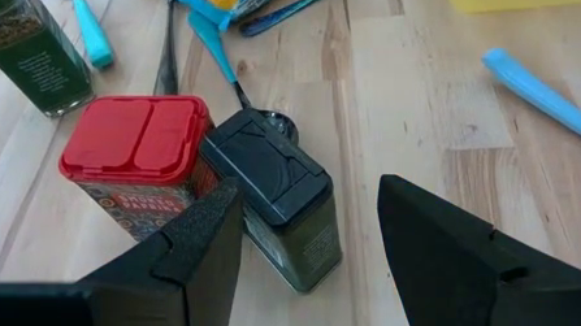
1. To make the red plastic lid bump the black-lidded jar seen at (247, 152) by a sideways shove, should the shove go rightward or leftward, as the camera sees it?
rightward
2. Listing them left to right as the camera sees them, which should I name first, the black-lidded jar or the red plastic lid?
the red plastic lid
